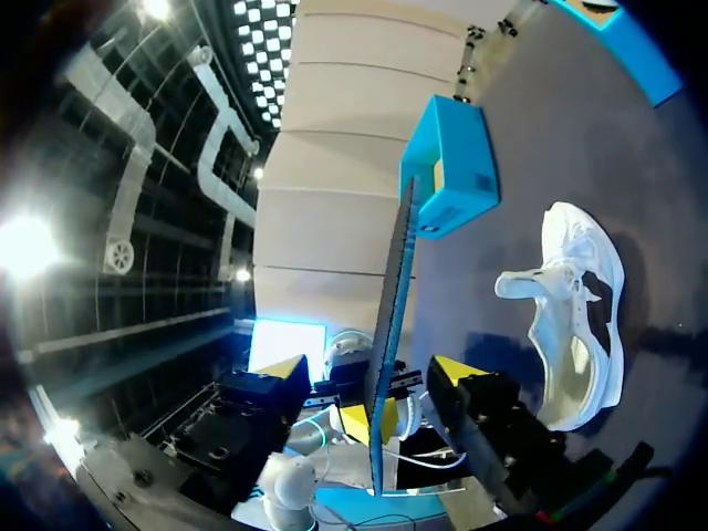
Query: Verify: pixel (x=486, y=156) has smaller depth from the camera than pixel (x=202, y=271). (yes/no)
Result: yes
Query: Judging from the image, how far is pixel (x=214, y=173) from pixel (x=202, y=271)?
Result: 249 cm
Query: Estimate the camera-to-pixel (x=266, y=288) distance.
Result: 197 cm
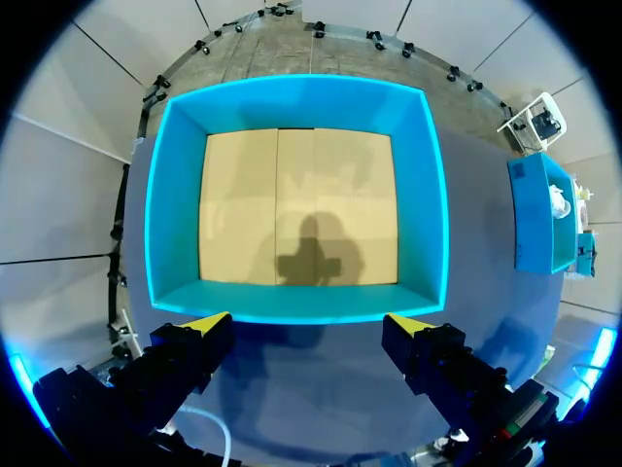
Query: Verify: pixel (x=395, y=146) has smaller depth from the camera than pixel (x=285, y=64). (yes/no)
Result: yes
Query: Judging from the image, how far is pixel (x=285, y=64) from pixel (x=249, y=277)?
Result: 156 cm
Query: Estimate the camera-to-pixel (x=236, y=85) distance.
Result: 21 cm
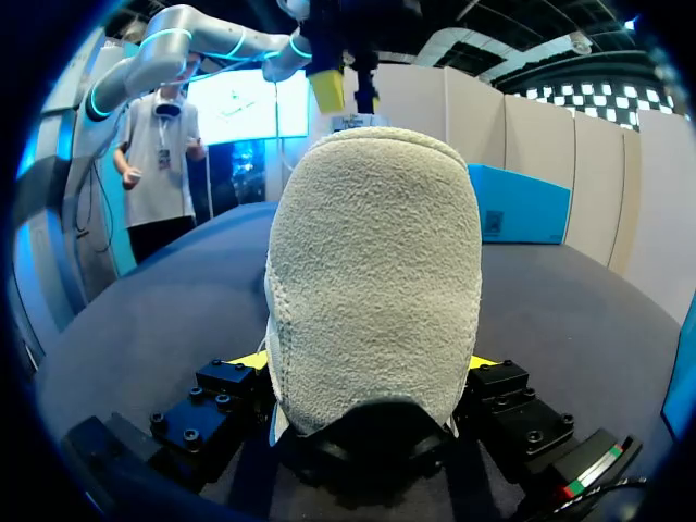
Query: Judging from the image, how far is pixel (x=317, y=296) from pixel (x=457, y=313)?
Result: 4 cm
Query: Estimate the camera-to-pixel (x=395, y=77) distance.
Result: 142 cm
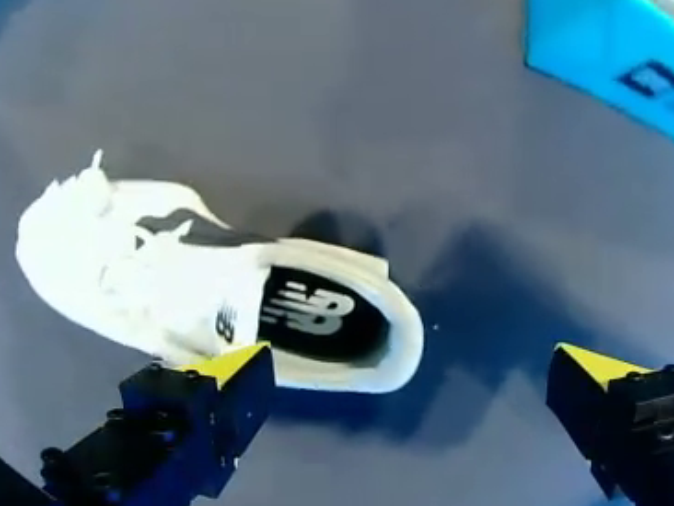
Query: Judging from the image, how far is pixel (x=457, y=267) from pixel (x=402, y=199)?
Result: 7 cm
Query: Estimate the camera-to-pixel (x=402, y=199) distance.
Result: 29 cm
